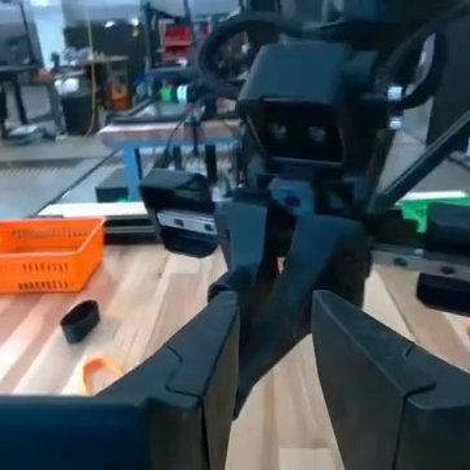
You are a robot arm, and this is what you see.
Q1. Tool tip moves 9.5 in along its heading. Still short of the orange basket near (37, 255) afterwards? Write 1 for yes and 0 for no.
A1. 1

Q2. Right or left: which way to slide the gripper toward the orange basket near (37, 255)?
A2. left

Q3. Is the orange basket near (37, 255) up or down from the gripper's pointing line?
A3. down

